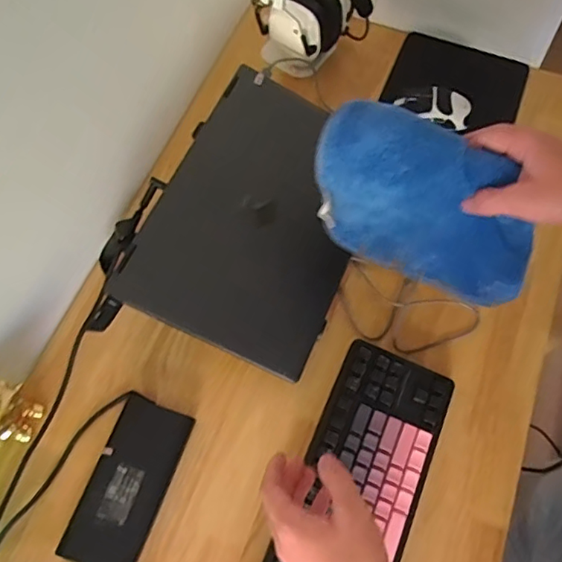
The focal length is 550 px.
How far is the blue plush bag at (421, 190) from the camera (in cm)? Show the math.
Endpoints: (315, 155), (532, 246)
Real span ≈ 22.9 cm
Span in the image = √((532 − 315)² + (246 − 155)²) = 235 px
Distance from the camera = focal length × real span / span in the image = 550 × 22.9 / 235 = 53.6 cm
